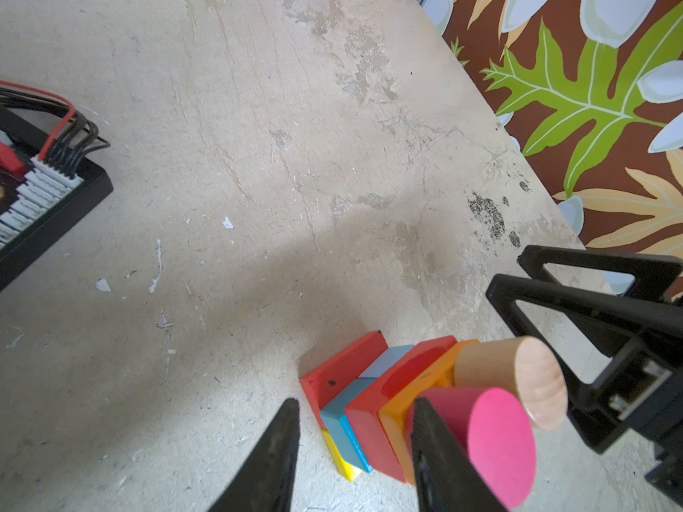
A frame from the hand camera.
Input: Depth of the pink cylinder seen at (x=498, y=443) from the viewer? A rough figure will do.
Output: approximately 0.08 m
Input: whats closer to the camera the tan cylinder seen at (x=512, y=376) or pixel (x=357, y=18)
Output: the tan cylinder seen at (x=512, y=376)
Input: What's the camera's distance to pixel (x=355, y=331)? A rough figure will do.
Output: approximately 0.21 m
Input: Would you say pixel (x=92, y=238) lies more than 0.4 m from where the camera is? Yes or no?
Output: no
